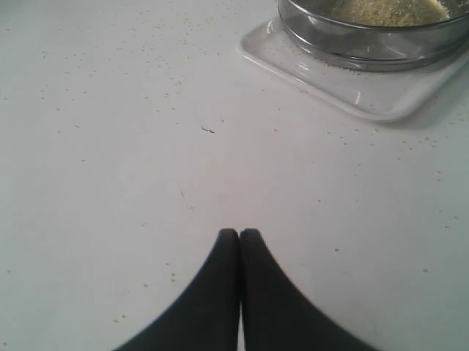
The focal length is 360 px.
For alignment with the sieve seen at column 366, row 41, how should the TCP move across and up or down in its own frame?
11.2 centimeters right, 5.7 centimeters up.

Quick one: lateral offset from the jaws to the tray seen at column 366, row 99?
11.4 centimeters right.

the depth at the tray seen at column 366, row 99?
31.5 centimeters.

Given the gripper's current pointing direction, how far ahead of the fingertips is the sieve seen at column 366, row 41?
22.8 centimeters.

